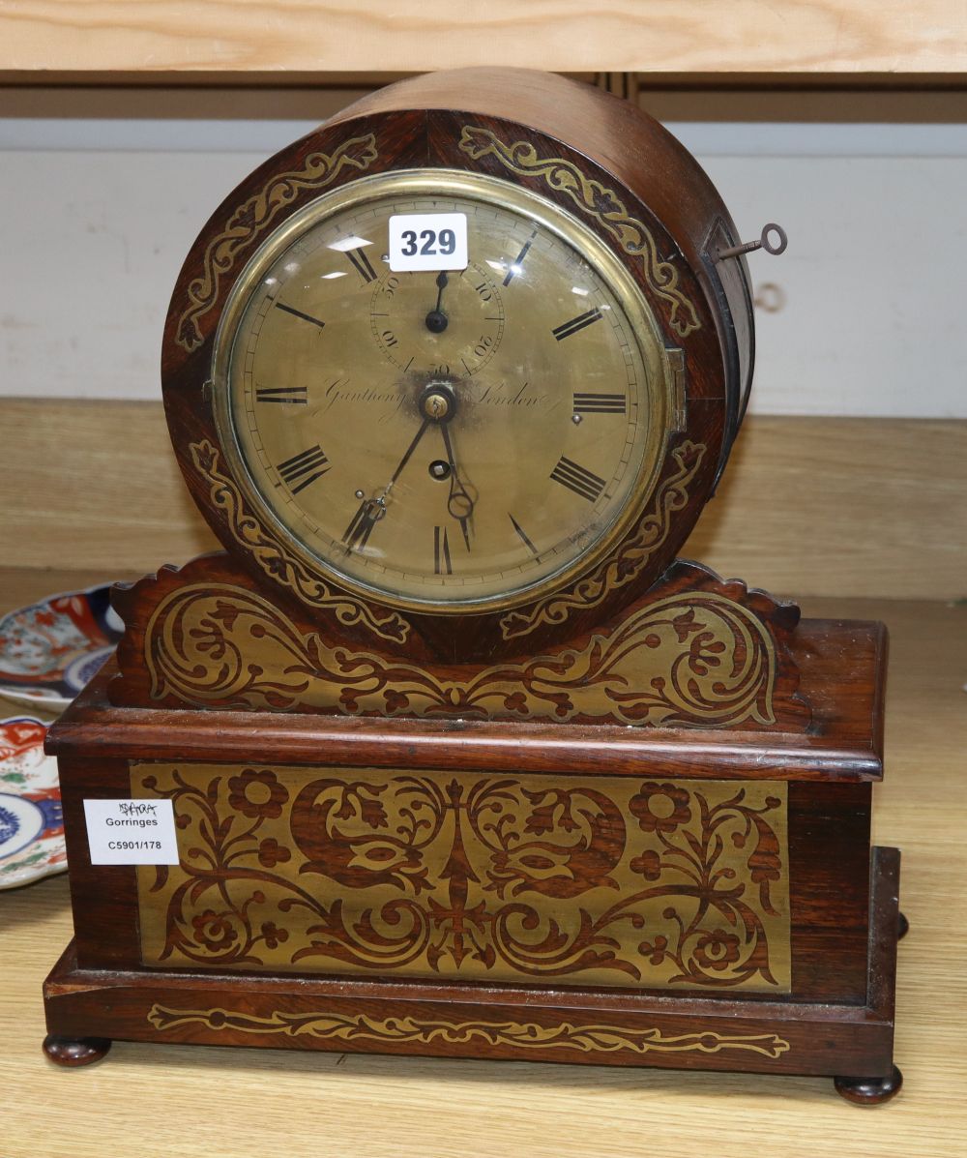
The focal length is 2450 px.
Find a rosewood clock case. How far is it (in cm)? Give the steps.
Position in the image: (490, 736)
Edges: (483, 70), (497, 1056)
Size in pixels = √((497 − 483)² + (1056 − 70)²) = 986 px
True size ≈ 46.3 cm
Distance from the camera = focal length × true size ÷ size in pixels = 2450 × 46.3 ÷ 986 = 115.0 cm
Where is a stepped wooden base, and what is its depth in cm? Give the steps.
Position in the image: (496, 1017)
Edges: (50, 1011), (890, 1023)
Size in pixels = √((890 − 50)² + (1023 − 1011)²) = 840 px
True size ≈ 40.1 cm
Distance from the camera = focal length × true size ÷ size in pixels = 2450 × 40.1 ÷ 840 = 117.0 cm
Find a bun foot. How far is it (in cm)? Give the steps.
Position in the image: (869, 1088)
Edges: (836, 1092), (902, 1083)
Size in pixels = √((902 − 836)² + (1092 − 1083)²) = 67 px
True size ≈ 3.1 cm
Distance from the camera = focal length × true size ÷ size in pixels = 2450 × 3.1 ÷ 67 = 113.4 cm
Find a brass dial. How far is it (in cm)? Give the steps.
Position in the image: (443, 393)
Edges: (223, 316), (655, 469)
Size in pixels = √((655 − 223)² + (469 − 316)²) = 458 px
True size ≈ 20.6 cm
Distance from the camera = focal length × true size ÷ size in pixels = 2450 × 20.6 ÷ 458 = 110.2 cm
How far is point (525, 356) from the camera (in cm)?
109.2
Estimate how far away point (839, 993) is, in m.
1.147
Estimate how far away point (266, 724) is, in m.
1.156
